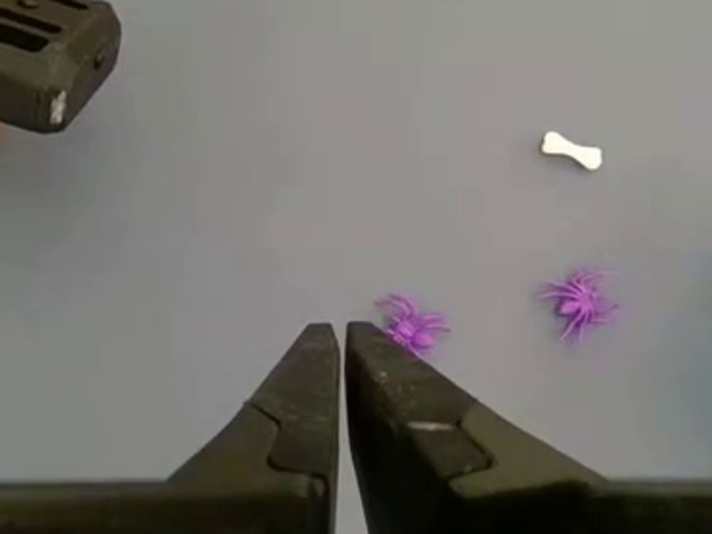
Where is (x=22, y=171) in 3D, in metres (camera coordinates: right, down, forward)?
(-0.122, -0.035, 0.217)

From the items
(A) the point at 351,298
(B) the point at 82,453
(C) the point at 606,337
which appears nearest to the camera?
(B) the point at 82,453

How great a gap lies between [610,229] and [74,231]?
0.701 ft

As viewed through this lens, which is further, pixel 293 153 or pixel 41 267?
pixel 293 153

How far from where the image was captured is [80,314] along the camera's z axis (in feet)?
0.697

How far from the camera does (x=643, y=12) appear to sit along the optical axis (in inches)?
11.87

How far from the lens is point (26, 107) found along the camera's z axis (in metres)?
0.145

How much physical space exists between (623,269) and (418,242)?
0.087 metres

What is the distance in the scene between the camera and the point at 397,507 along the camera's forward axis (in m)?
0.076

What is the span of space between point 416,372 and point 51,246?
0.175 meters

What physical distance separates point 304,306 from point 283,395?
15.8cm

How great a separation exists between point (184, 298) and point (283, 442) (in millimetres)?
167

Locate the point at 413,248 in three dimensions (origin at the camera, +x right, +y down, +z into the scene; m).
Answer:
(0.021, -0.007, 0.249)

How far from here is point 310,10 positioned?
25.9 centimetres

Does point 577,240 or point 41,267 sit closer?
point 41,267

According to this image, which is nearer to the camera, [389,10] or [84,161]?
[84,161]

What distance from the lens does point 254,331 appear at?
22.7 centimetres

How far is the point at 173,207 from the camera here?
228 millimetres

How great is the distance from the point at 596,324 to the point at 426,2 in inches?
5.96

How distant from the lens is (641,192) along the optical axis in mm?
281

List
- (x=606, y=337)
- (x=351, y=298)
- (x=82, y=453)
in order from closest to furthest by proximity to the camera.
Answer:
(x=82, y=453) < (x=351, y=298) < (x=606, y=337)

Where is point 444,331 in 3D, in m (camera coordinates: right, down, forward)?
(0.033, 0.025, 0.246)

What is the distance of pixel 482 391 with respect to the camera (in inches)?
9.65
